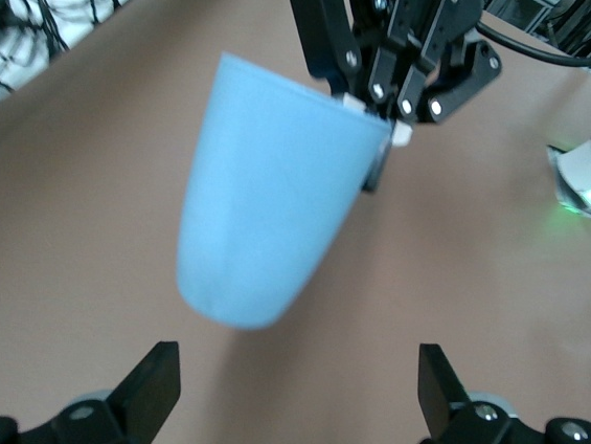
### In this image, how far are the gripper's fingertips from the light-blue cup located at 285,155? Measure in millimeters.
81 mm

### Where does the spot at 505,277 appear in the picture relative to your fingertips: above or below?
above

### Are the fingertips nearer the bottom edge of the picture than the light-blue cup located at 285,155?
yes

